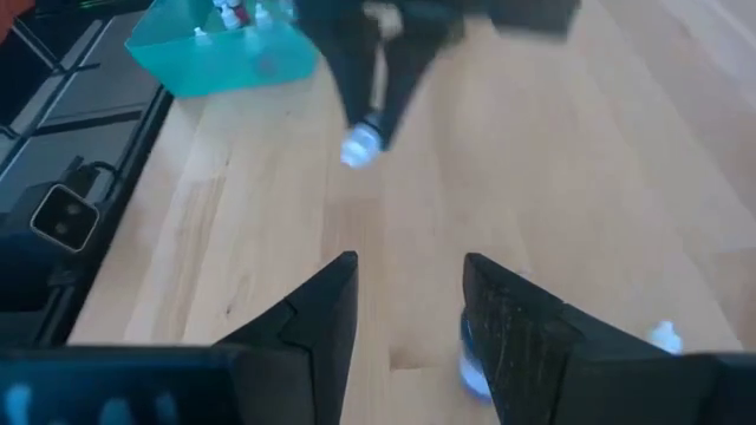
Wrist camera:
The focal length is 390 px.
[request] For the fingers to point straight at the translucent green tray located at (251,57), how much horizontal and vertical travel is needed?
[reply] 13.7 centimetres left / 6.5 centimetres up
[request] Tool tip moves 70 centimetres along its heading. Still short of the translucent green tray afterwards?
[reply] no
